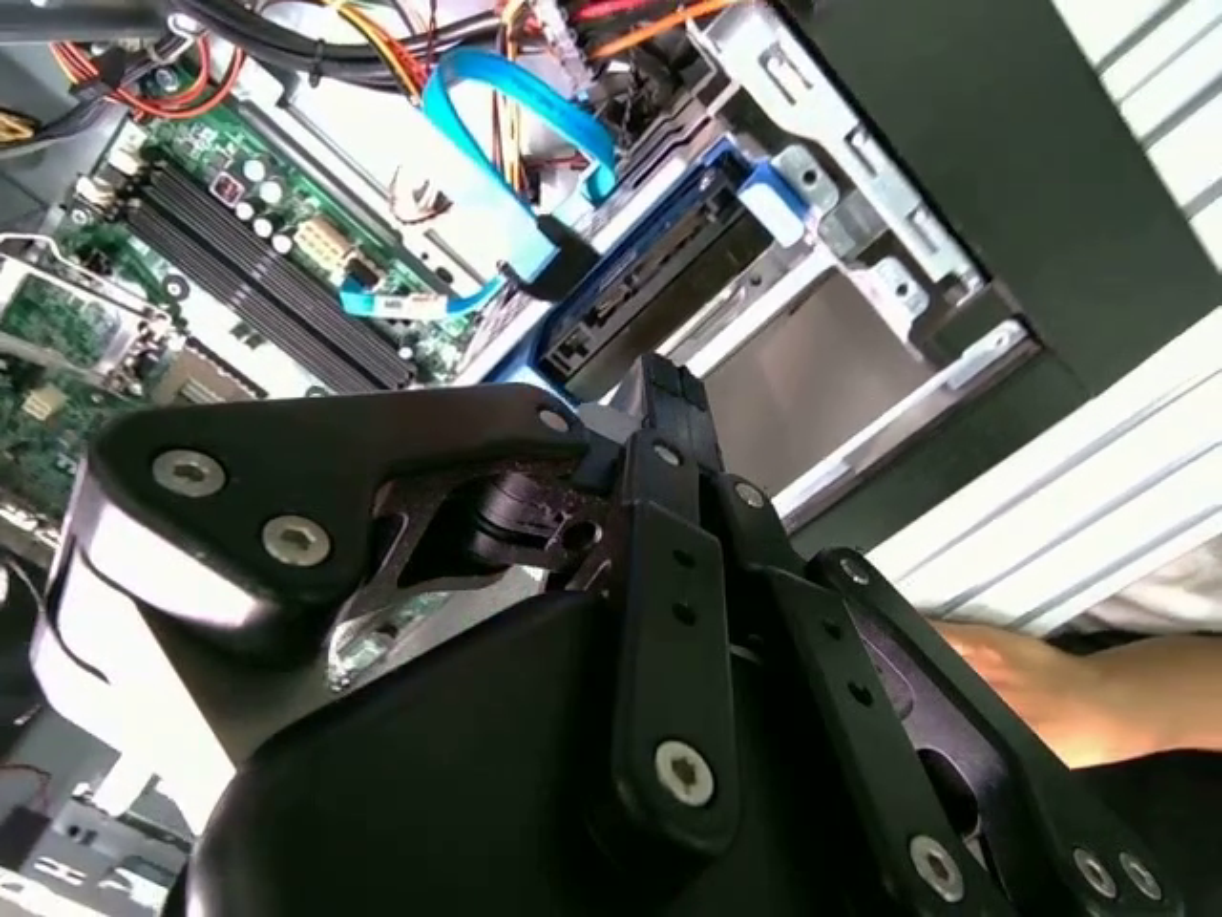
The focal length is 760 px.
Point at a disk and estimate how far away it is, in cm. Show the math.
Pixel: (659, 287)
Edges: (622, 244), (692, 315)
Apparent span = sqrt((692 - 622)^2 + (315 - 244)^2) = 100 px
Physical span: about 2.4 cm
Depth = focal length * physical span / apparent span = 760 * 2.4 / 100 = 18.2 cm
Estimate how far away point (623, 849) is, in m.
0.061
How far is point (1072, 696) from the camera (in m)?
0.426
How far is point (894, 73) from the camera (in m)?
0.144
